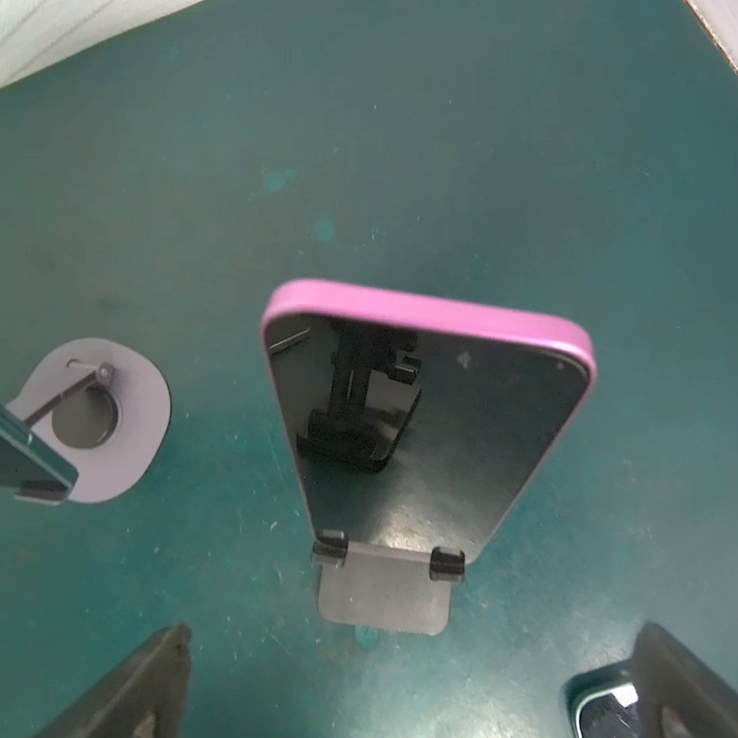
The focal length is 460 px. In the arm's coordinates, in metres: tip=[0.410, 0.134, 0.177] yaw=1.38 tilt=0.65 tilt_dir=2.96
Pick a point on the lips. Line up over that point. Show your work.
Lips: at (445, 562)
Going straight down, the gripper lands at: (408, 562)
Offset right in the image ≈ 0.016 m
Offset up in the image ≈ 0.000 m
Image right, in the arm's axes = (cos(yaw), sin(yaw)) = (cos(1.38), sin(1.38)) = (0.190, 0.982)
Image up, in the arm's axes = (-sin(yaw), cos(yaw)) = (-0.982, 0.190)
Move = offset right × image right + offset up × image up = 0.016 × (0.190, 0.982) + 0.000 × (-0.982, 0.190) = (0.003, 0.016) m
Goal = tip + move = (0.410, 0.134) + (0.003, 0.016) = (0.413, 0.150) m
Length of the move = √(0.003² + 0.016²) = 0.016 m
Lined up already (within 0.02 m)? 0.016 < 0.02, so yes
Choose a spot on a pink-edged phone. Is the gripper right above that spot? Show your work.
Pink-edged phone: at (428, 422)
Going straight down, the gripper lands at: (408, 562)
Offset right in the image ≈ 0.005 m
Offset up in the image ≈ 0.046 m
Image right, in the arm's axes = (cos(yaw), sin(yaw)) = (cos(1.38), sin(1.38)) = (0.190, 0.982)
Image up, in the arm's axes = (-sin(yaw), cos(yaw)) = (-0.982, 0.190)
Move = offset right × image right + offset up × image up = 0.005 × (0.190, 0.982) + 0.046 × (-0.982, 0.190) = (-0.044, 0.014) m
Goal = tip + move = (0.410, 0.134) + (-0.044, 0.014) = (0.366, 0.148) m
Length of the move = √((-0.044)² + 0.014²) = 0.046 m
Lined up (within 0.02 m)? 0.046 ≥ 0.02, so no
